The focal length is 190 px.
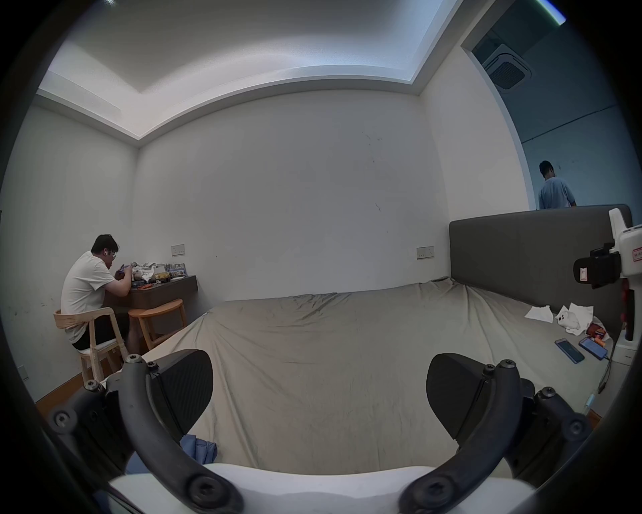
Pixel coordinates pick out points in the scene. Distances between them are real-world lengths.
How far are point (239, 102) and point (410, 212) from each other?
191.3 centimetres

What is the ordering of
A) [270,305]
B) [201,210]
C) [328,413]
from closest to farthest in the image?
1. [328,413]
2. [270,305]
3. [201,210]

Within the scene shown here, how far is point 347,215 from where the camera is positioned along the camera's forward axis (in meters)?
1.435

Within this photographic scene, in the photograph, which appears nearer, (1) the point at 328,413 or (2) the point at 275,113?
(1) the point at 328,413

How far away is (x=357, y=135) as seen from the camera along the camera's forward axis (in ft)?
4.538

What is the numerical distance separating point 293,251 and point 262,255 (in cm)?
24.7

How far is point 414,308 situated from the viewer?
97.8cm

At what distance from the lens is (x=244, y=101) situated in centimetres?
133.7

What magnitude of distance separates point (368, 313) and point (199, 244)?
147.3 cm

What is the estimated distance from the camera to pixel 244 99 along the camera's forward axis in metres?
1.313

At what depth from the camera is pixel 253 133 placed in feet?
4.529

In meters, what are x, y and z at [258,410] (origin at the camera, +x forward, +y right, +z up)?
(0.380, -0.167, -0.402)

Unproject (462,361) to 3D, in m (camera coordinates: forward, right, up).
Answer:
(0.062, 0.063, -0.046)

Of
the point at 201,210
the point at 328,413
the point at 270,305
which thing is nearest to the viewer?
the point at 328,413

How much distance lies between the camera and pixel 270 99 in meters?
1.354

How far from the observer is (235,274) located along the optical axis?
1471 mm

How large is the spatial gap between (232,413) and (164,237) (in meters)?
1.803

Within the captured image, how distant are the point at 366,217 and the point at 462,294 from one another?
0.906m

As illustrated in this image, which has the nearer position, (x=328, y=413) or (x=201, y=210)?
(x=328, y=413)

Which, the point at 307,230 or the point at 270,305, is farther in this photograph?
the point at 307,230

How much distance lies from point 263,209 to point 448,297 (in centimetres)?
148.0

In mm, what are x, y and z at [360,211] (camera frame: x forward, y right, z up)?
(1433, 304, 358)

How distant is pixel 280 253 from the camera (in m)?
1.458
